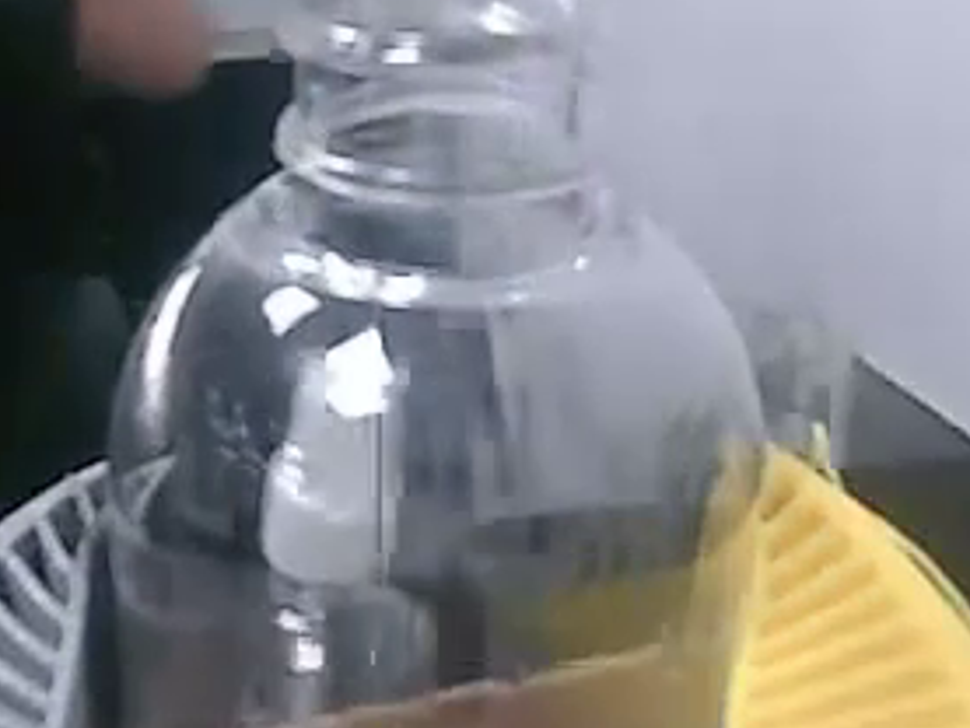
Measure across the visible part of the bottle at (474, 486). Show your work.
Real span ≈ 4.3 cm
Edge pixels: (117, 486), (754, 486)
Span in pixels = 754 - 117 = 637 px
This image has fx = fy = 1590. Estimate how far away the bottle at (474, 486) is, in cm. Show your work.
Depth = focal length · real span / span in pixels = 1590 · 4.3 / 637 = 10.7 cm
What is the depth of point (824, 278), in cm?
152.6
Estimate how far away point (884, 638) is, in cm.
10.0
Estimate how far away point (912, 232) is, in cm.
137.8
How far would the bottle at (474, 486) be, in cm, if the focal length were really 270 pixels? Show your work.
Depth = focal length · real span / span in pixels = 270 · 4.3 / 637 = 1.8 cm
